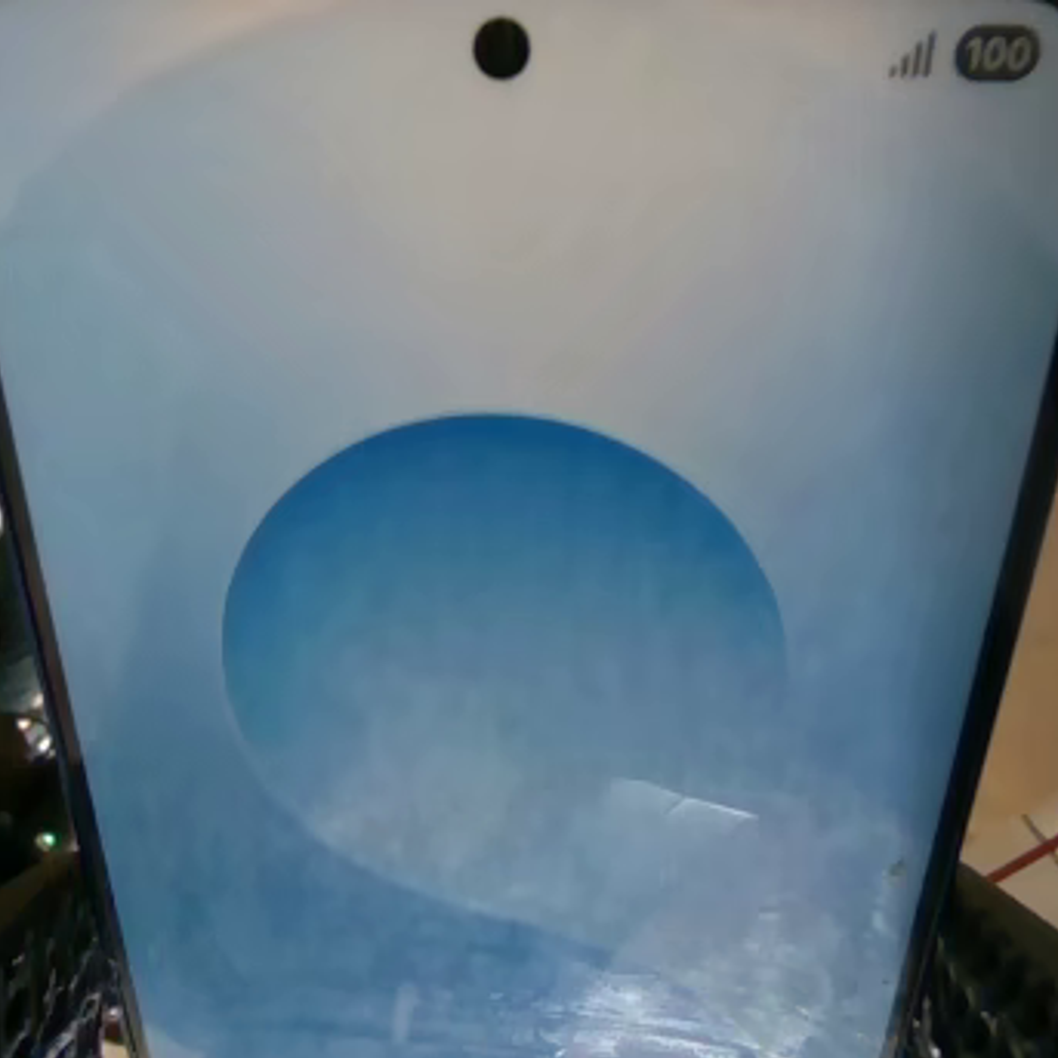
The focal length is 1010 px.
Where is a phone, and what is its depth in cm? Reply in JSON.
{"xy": [529, 319], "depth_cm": 6.7}
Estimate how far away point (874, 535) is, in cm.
7.2
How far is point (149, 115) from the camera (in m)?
0.063
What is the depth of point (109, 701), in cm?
8.0
